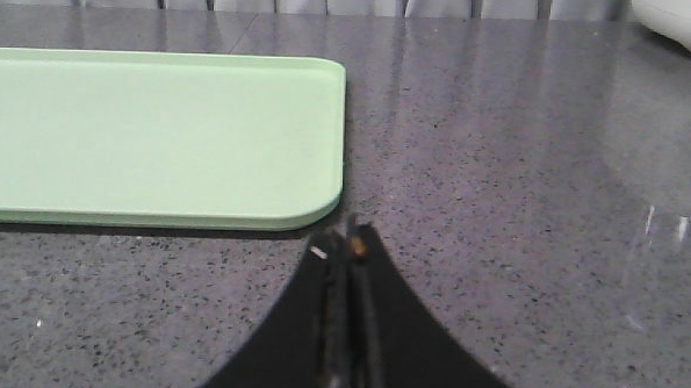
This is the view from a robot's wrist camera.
Test item: indicate whether the tray located at (83, 137) is located left or right of the gripper.
The tray located at (83, 137)? left.
After a 20 inches push forward along its pointing axis, is the end effector still shy of the tray located at (83, 137)? Write 1 for yes and 0 for no.
0
